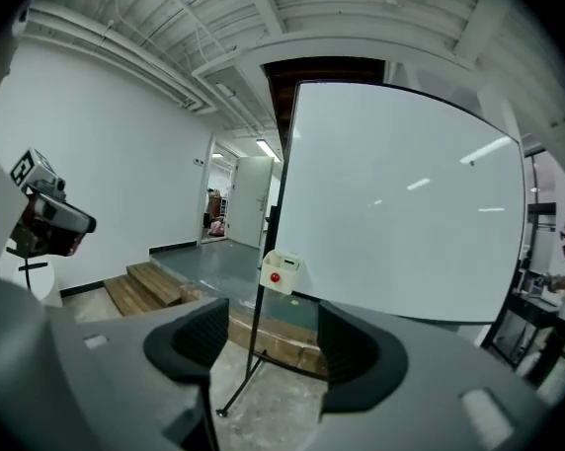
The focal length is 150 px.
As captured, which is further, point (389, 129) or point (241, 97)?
point (241, 97)

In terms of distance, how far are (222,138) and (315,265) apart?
3.140 metres

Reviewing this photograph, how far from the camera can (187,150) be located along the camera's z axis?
195.8 cm

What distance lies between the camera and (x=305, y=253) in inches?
20.75

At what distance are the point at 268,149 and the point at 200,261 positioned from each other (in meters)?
2.735

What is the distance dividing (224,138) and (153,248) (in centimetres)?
244.0

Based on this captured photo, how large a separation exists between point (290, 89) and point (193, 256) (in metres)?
2.653

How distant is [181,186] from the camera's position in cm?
201.5

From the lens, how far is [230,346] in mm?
990

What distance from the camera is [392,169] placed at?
425 millimetres

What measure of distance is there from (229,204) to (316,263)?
331.6 cm

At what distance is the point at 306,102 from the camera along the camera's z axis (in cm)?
50.2

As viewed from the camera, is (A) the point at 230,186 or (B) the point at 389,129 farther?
(A) the point at 230,186

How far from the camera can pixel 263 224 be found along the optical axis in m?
3.164

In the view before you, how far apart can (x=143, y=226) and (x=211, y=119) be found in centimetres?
216.4

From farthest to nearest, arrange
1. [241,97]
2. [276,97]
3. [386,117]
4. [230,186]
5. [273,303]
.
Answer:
[230,186] → [241,97] → [276,97] → [273,303] → [386,117]

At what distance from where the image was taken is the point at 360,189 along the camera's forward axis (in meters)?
0.463

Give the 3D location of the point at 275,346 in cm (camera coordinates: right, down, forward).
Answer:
(-4.4, 89.8, 91.9)

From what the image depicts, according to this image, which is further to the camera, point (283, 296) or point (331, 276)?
point (283, 296)

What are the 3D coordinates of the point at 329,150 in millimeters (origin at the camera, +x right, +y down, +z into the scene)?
(167, -264, 487)

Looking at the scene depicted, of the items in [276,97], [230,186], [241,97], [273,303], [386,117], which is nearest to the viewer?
[386,117]

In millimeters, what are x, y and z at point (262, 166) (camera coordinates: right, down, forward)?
(-429, -1286, 3081)

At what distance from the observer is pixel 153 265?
1559 mm
